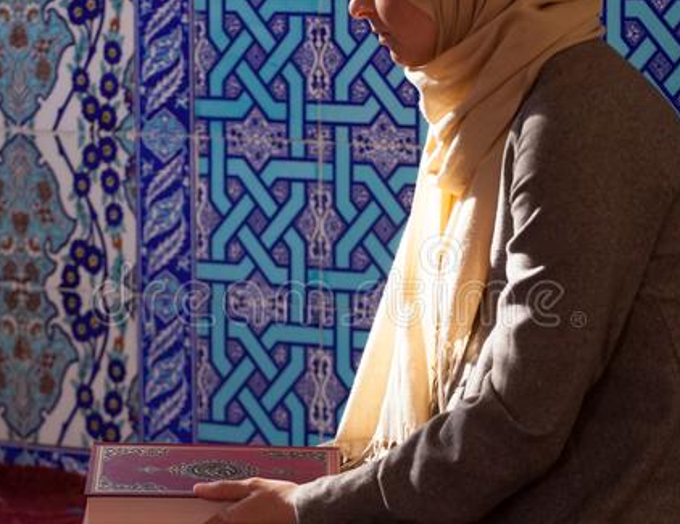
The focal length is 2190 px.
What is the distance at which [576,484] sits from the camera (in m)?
2.74

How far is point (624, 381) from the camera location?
273 cm

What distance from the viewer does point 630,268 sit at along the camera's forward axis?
8.79ft

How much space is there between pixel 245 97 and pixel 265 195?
7.9 inches

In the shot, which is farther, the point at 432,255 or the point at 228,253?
the point at 228,253

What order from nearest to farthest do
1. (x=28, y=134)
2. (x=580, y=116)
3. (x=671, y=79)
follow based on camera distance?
(x=580, y=116)
(x=671, y=79)
(x=28, y=134)

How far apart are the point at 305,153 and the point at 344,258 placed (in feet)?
0.72

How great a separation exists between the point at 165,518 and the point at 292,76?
1597 mm

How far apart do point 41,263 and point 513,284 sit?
7.27ft

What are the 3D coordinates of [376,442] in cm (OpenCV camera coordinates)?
(5, 26, 312)

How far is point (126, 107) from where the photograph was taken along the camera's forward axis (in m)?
4.56

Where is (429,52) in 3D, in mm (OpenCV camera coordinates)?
(119, -279, 2914)

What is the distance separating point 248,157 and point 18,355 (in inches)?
30.1

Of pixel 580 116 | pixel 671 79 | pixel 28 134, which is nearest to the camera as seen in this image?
pixel 580 116

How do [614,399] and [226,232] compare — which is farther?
[226,232]

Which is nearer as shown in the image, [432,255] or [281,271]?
[432,255]

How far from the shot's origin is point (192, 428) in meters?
4.55

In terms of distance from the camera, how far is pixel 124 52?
4550mm

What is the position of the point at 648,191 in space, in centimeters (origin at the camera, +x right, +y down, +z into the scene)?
(38, -9, 268)

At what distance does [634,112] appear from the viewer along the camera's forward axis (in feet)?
8.84

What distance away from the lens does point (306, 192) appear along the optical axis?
4.32 meters

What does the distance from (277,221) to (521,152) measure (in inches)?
66.4

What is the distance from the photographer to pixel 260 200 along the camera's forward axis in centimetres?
439
